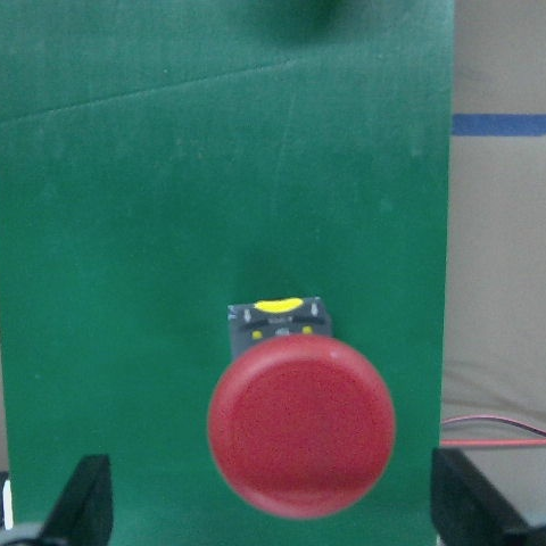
lateral offset of the red button @ (303, 421) from the gripper fingers in centimeters? Answer in JSON. Use signs: + is right.
Answer: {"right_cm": 1.0}
How much higher or lower than the tool line is the red button @ (303, 421), as seen by the wrist camera in centimeters? Answer in JSON. Count up as positive.
Answer: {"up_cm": 1.5}
Give me the depth of the red button @ (303, 421). I need it in centimeters. Answer in JSON.
Answer: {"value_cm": 15.3}
